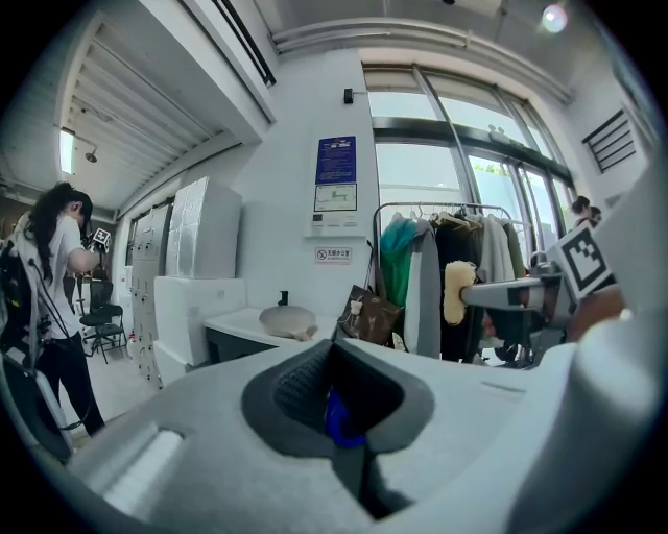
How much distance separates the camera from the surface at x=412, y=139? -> 1.30 metres
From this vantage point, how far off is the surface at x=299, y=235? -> 1.12 metres
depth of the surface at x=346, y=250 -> 1.05 metres
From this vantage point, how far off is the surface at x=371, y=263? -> 0.97 metres
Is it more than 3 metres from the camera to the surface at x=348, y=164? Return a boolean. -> False
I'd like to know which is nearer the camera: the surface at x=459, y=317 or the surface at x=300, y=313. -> The surface at x=459, y=317
